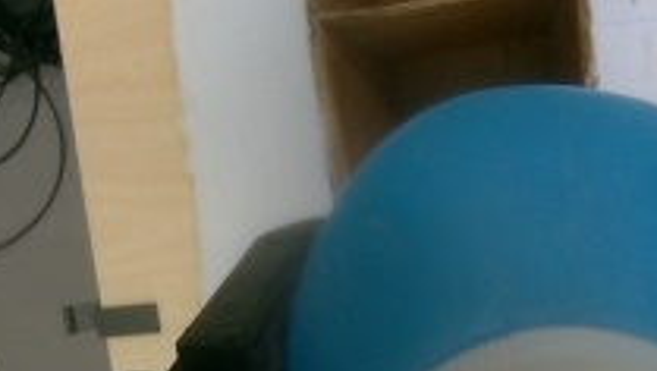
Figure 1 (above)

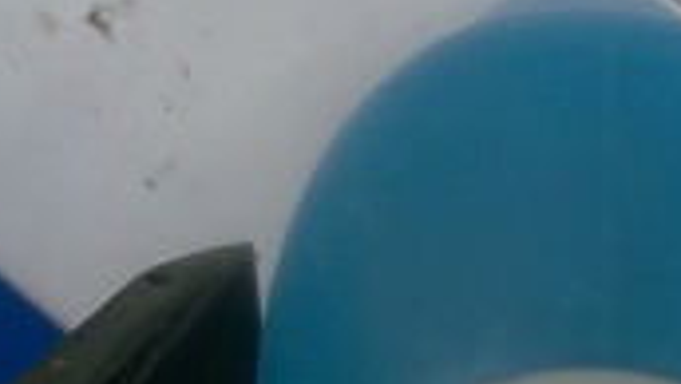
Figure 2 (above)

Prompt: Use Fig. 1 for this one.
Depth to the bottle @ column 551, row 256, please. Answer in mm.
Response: 67 millimetres

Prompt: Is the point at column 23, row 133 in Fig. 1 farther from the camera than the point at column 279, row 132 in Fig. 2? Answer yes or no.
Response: yes

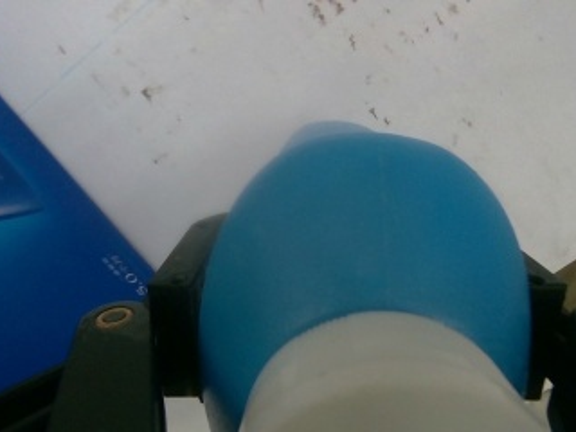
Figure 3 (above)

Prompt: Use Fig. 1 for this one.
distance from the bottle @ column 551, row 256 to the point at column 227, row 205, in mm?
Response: 392 millimetres

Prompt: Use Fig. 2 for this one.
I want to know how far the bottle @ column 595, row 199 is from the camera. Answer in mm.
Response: 51 millimetres

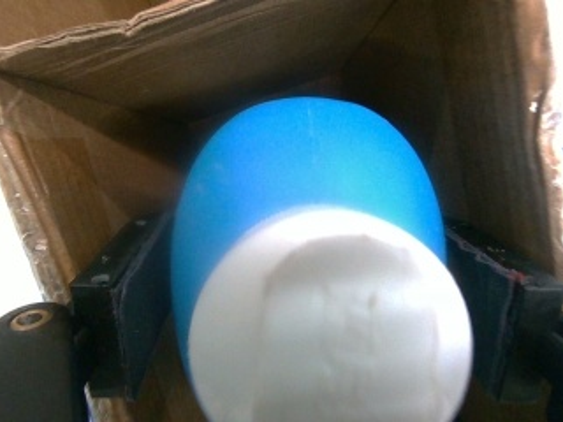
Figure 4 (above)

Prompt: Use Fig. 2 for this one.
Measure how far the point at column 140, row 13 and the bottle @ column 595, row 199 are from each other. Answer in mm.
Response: 193 millimetres

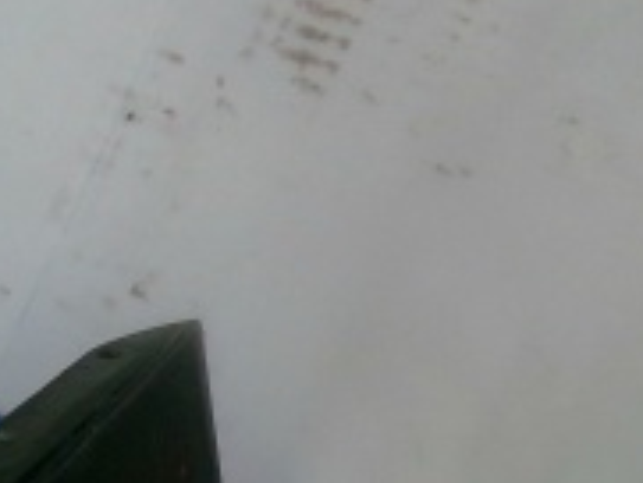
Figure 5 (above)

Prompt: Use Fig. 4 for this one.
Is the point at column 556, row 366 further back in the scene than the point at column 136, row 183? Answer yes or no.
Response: no

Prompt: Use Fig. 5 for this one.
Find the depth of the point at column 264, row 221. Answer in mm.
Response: 344 millimetres

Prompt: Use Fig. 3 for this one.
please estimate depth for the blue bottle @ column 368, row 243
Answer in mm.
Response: 68 millimetres

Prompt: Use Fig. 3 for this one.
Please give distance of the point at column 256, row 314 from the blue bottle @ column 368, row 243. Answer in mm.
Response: 23 millimetres

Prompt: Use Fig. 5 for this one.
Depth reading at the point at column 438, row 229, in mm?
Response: 333 millimetres

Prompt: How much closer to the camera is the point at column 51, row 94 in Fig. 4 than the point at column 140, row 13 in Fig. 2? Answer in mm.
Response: 143 millimetres

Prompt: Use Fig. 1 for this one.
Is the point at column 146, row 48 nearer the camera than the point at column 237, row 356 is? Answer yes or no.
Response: no

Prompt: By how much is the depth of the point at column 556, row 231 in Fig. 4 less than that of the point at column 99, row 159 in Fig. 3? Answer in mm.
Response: 181 millimetres

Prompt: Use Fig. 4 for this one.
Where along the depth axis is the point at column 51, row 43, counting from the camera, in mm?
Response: 64 millimetres

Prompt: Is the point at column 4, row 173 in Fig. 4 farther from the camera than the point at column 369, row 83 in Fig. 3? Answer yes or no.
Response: no

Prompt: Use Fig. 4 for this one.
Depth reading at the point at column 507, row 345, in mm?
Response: 69 millimetres

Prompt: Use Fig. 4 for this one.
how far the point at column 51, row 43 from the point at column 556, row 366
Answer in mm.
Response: 102 millimetres

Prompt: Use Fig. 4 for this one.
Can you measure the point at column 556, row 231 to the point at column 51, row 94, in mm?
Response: 108 millimetres

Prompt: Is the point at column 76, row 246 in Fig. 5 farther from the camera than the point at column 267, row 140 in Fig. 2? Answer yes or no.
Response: yes

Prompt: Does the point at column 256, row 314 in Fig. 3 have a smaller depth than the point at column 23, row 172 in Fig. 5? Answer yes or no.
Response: yes

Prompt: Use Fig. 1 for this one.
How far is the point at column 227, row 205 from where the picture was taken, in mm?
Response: 450 millimetres

